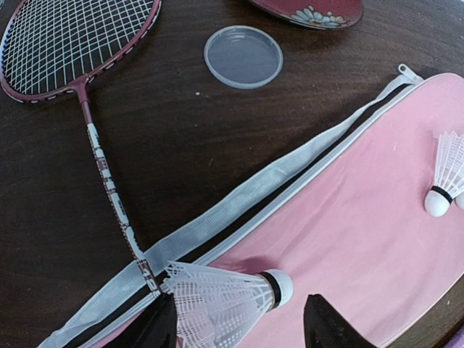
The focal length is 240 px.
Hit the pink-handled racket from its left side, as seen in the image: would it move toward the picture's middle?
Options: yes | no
yes
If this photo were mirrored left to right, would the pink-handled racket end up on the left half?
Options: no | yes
no
